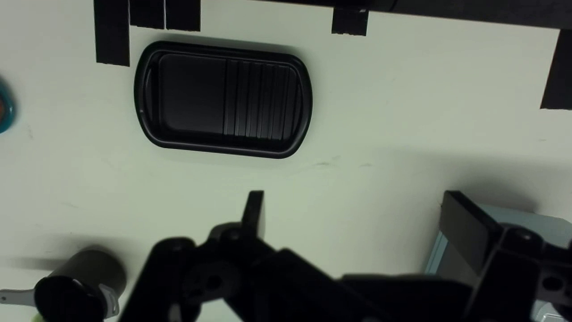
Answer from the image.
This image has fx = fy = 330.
Input: teleop here, will the black tray fit between the pads at 0.27 m open? Write 1 for yes and 0 for no.
Output: 1
Input: How long do you think the black tray is? Report lengths in meters. Digits only.
Output: 0.259
Input: What's the camera's distance to the black tray? Report lengths in meters. Digits only.
Output: 0.497
